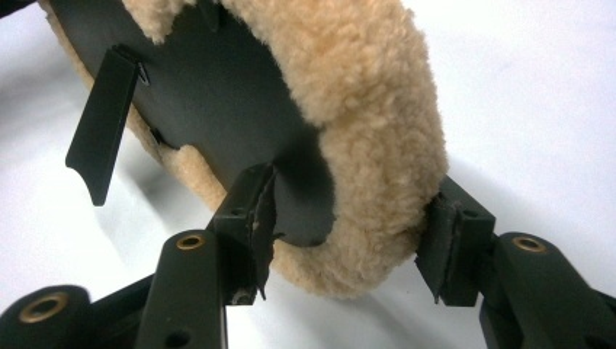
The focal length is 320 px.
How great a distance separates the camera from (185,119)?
0.16 meters

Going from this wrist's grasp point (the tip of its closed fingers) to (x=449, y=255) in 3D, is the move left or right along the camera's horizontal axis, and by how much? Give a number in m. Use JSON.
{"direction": "right", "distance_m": 0.024}

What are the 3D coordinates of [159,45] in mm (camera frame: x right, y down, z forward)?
(-58, -50, 123)

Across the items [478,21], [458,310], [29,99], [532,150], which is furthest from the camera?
[29,99]

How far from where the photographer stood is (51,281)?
175 millimetres

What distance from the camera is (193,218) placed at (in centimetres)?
18.2

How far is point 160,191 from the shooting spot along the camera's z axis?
19.7cm

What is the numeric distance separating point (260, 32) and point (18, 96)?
0.34 metres

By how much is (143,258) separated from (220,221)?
0.13 meters

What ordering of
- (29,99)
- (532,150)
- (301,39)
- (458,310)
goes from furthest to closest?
1. (29,99)
2. (532,150)
3. (458,310)
4. (301,39)

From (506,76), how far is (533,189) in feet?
0.28

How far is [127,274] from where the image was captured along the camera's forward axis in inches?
6.66

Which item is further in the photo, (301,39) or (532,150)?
(532,150)

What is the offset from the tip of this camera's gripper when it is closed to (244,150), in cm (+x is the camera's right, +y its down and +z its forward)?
(-3.2, -1.5, 0.4)

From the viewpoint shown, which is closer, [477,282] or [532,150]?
[477,282]

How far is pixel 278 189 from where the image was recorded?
4.32 inches

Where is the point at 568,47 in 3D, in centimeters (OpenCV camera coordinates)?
(17.1, -8.3, 20.6)

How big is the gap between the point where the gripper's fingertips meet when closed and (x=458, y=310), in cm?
7.8

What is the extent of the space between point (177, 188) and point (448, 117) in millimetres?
171

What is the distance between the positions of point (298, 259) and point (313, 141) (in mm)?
62

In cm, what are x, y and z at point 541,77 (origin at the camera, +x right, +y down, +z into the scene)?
(14.6, -6.0, 19.5)

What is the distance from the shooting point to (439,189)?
0.265 feet

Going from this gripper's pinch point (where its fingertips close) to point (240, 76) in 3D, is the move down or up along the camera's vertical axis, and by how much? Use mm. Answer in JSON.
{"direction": "up", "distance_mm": 34}

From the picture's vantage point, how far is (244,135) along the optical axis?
0.11 m

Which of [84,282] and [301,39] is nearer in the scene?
[301,39]

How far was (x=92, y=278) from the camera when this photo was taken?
0.563 ft
